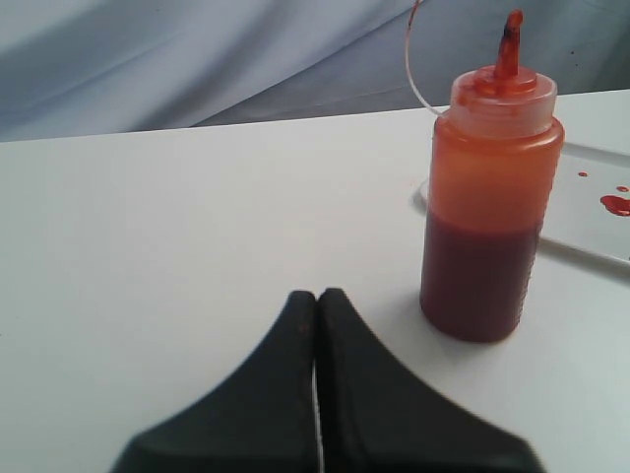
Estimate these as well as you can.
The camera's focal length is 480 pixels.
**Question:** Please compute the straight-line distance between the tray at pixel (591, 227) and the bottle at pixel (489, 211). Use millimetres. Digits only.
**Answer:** 225

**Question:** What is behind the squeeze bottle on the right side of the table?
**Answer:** A flat white object with red spots on it lies on the table behind the bottle.

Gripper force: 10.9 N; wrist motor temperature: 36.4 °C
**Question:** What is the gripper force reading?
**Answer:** The gripper force reads 10.9 N.

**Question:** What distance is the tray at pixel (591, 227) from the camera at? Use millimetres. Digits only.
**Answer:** 451

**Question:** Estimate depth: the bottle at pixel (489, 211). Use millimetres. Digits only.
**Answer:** 286

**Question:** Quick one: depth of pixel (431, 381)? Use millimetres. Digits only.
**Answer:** 319

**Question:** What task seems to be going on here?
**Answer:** It looks like the gripper is being used to handle a squeeze bottle of red sauce, perhaps to squirt some onto the white surface behind it.

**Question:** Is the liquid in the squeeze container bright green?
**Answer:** No, the liquid in it is dark red.

